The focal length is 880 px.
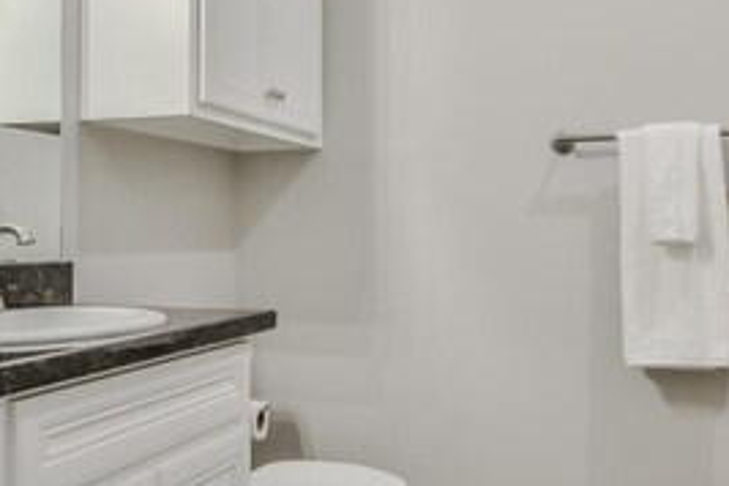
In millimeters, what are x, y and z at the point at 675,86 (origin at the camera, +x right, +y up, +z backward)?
(837, 423, -2337)

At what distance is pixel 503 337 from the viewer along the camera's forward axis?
252cm

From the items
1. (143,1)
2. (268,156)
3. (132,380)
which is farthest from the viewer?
(268,156)

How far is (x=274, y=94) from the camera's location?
2.27 metres

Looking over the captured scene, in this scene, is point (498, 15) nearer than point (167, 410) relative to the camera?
No

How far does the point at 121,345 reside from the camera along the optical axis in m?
1.35

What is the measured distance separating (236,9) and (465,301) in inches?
41.4

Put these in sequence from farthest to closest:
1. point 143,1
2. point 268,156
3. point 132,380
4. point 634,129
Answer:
point 268,156 → point 634,129 → point 143,1 → point 132,380

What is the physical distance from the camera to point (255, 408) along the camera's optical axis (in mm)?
1922

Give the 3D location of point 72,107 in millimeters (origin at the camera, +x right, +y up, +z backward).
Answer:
(-650, 303, -1977)

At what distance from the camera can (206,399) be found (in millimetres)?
1624

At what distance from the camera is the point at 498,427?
8.32 feet

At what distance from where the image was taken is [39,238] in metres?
1.93

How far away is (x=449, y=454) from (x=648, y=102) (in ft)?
3.77

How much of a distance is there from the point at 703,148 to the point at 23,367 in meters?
1.72

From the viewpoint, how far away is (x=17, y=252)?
74.8 inches

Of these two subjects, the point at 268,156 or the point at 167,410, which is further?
the point at 268,156

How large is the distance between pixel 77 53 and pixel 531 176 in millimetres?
1242

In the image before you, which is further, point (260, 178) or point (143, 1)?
point (260, 178)

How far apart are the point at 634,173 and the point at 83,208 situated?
137 centimetres

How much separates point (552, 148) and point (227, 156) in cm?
99

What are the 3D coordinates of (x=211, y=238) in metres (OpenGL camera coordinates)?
(-0.45, 0.01, -2.63)

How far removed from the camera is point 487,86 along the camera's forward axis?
252 centimetres
